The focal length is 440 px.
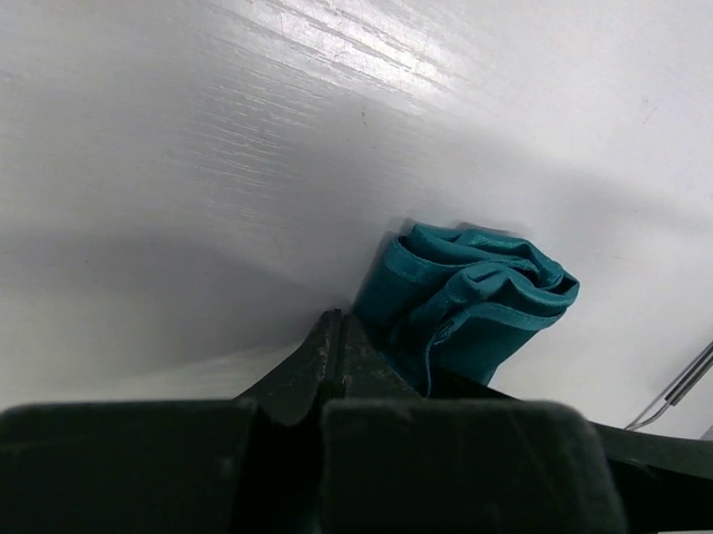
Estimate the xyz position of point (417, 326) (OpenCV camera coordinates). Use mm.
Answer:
(19, 18, 146)

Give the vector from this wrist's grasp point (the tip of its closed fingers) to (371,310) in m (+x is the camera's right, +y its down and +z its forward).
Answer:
(0.010, -0.003, -0.001)

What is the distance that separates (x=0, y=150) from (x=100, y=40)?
0.096ft

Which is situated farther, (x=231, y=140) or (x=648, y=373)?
(x=648, y=373)

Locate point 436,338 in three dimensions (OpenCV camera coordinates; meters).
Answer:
(0.026, 0.022, 0.146)

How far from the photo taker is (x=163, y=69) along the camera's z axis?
0.09 meters

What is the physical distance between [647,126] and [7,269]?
21.8 centimetres

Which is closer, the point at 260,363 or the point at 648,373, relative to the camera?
the point at 260,363

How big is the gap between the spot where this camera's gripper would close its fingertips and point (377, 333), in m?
0.01

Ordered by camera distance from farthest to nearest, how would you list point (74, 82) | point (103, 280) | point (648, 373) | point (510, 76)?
point (648, 373), point (510, 76), point (103, 280), point (74, 82)

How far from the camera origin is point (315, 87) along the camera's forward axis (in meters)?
0.11

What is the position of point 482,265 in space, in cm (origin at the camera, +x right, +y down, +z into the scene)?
(4.0, -0.3, 14.1)

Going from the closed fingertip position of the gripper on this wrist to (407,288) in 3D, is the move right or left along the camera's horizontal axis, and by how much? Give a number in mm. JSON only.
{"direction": "right", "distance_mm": 21}

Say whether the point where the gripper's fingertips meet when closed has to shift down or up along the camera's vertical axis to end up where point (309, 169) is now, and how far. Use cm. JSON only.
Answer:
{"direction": "up", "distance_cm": 4.4}

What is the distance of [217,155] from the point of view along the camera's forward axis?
10.4cm

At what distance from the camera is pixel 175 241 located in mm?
110

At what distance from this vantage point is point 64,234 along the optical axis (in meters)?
0.10

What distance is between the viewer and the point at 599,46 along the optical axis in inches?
5.51

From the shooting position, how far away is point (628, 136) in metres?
0.17

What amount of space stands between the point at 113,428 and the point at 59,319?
0.09 metres

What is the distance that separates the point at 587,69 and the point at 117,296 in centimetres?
15.9

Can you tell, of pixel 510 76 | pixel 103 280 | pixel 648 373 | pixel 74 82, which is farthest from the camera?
pixel 648 373

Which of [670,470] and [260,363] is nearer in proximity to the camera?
[670,470]

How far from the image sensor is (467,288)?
134 millimetres

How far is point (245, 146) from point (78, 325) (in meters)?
0.06

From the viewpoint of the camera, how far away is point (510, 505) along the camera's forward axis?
2.9 centimetres

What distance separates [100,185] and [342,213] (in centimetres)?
6.2
